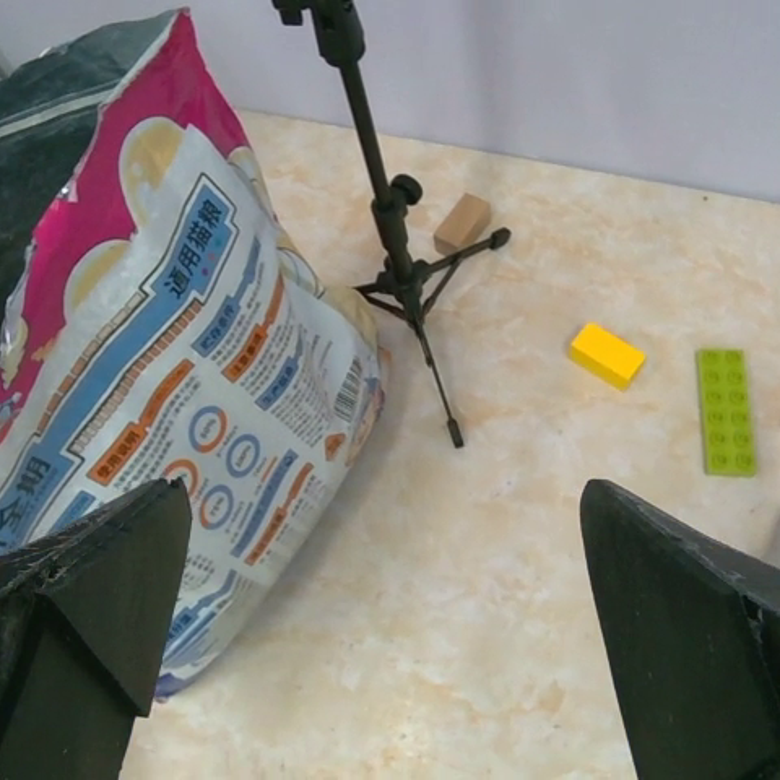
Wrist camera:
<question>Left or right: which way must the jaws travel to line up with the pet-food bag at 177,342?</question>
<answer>Looks like left.</answer>
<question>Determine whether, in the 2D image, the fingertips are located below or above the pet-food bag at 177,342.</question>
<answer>The fingertips appear below the pet-food bag at 177,342 in the 2D image.</answer>
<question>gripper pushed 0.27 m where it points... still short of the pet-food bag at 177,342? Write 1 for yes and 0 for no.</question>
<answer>0</answer>
